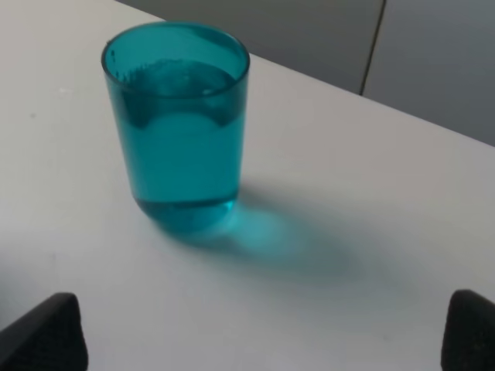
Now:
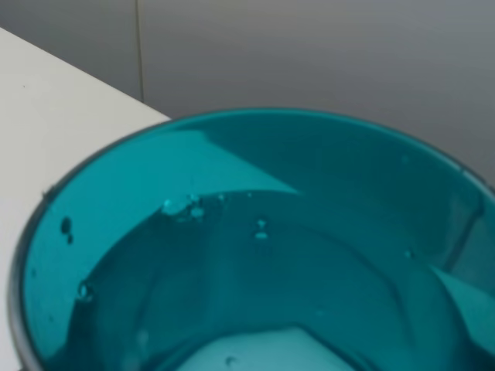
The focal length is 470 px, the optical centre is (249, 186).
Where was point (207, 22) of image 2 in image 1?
out of view
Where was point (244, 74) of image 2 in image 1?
out of view
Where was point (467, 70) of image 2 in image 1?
out of view
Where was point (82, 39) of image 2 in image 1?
out of view
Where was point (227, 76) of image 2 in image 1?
out of view
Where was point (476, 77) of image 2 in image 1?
out of view
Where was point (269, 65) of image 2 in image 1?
out of view
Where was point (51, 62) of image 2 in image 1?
out of view
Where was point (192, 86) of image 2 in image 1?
out of view
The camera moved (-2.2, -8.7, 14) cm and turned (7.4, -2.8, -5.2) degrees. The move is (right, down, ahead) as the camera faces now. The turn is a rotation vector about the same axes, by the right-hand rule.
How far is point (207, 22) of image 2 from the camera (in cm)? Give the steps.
Match in image 1: out of view, so can't triangulate
Depth ≈ 43.7 cm
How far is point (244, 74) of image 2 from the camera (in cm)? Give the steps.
Match in image 1: out of view, so can't triangulate
Depth ≈ 44.1 cm
